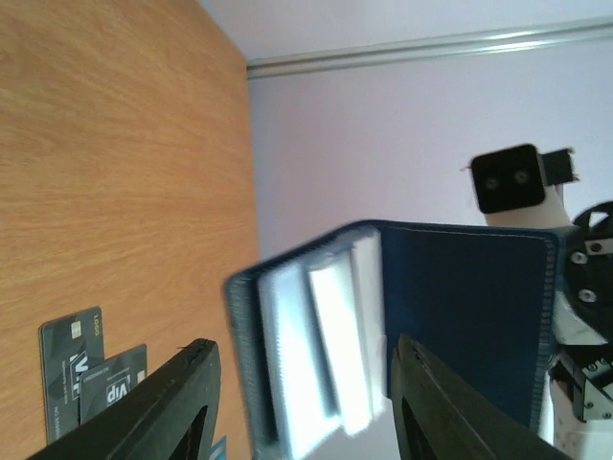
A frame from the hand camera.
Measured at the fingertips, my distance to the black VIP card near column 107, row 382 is 0.27m.
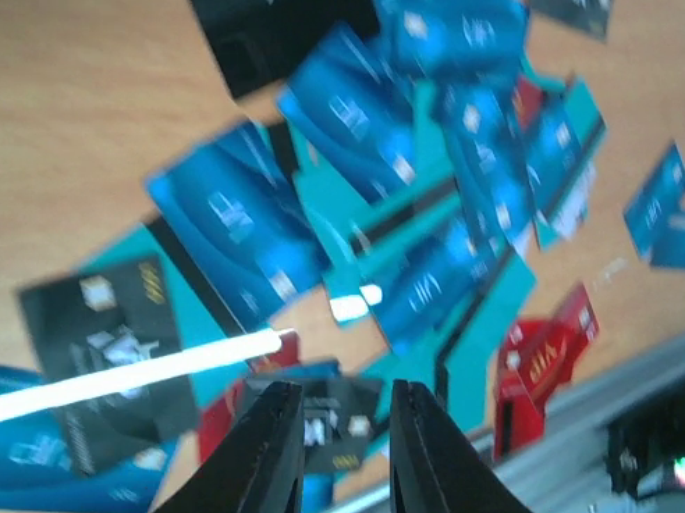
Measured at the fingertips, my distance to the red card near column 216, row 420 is 0.18m.
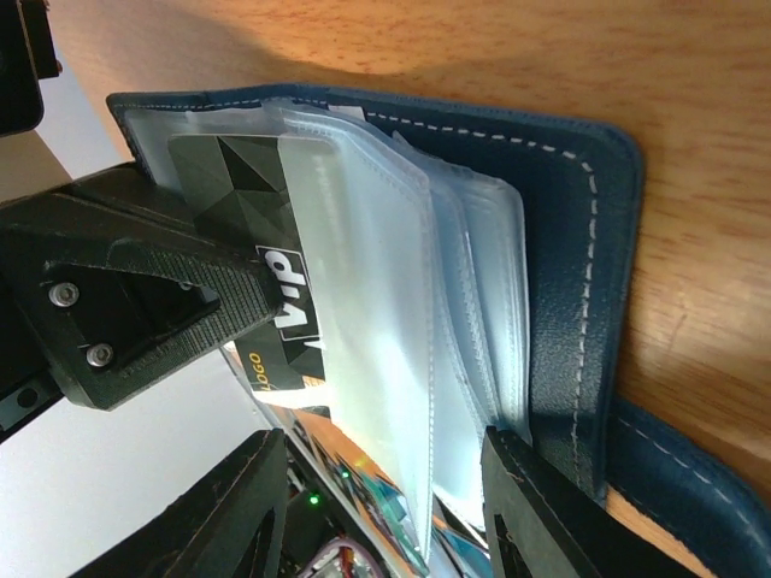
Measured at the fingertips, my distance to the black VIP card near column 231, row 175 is 0.07m.
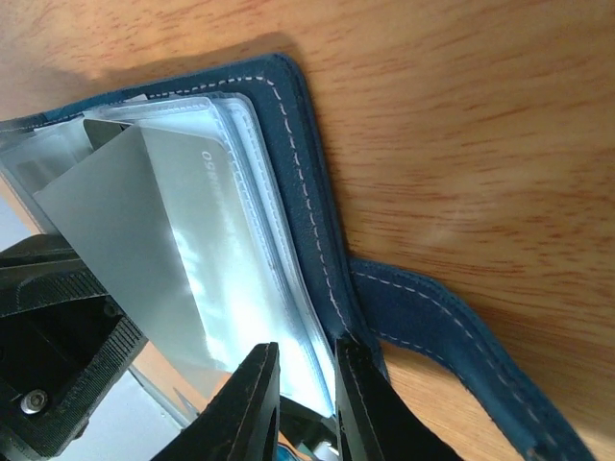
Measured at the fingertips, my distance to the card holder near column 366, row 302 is 0.03m.
